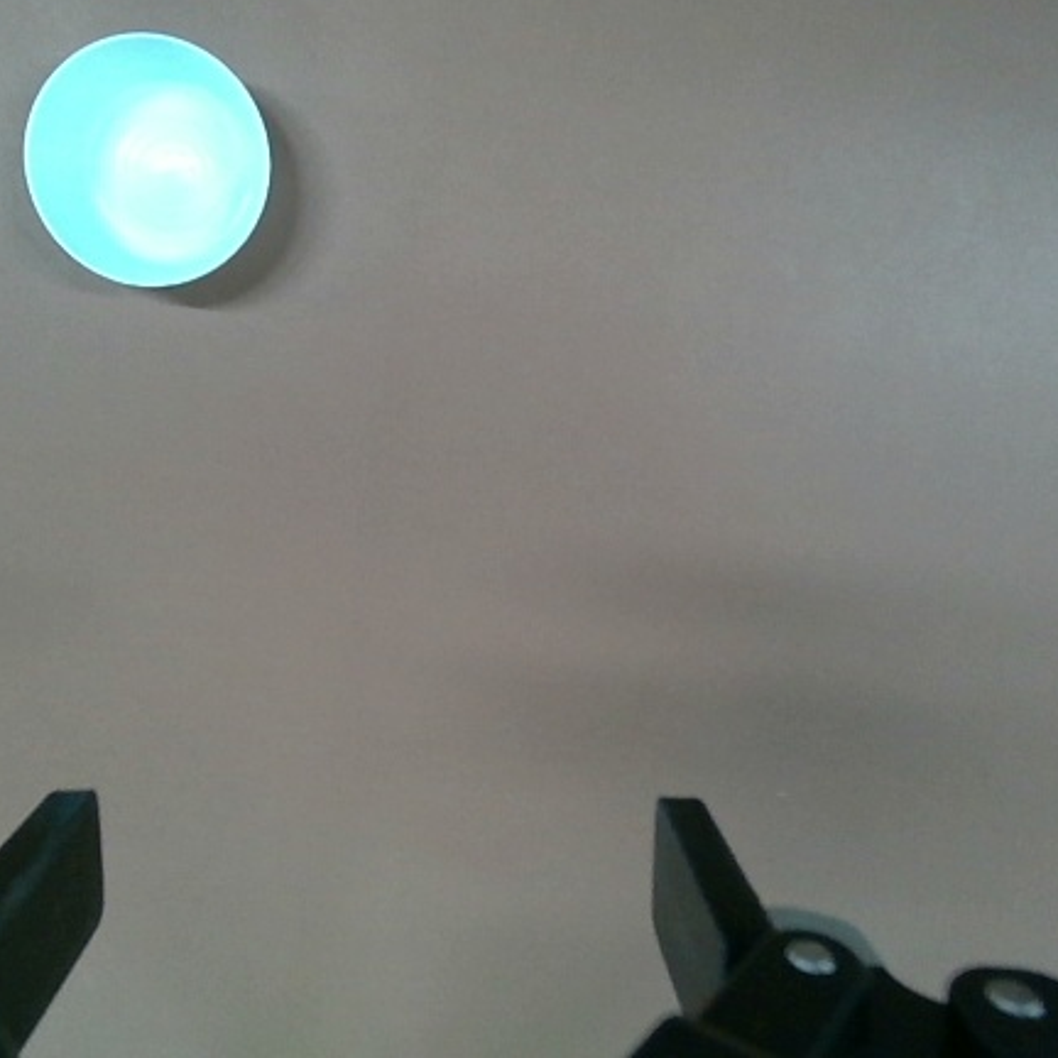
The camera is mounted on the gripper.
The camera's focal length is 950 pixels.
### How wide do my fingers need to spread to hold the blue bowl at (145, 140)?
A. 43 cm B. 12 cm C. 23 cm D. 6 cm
B

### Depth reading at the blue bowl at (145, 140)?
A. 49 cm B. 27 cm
A

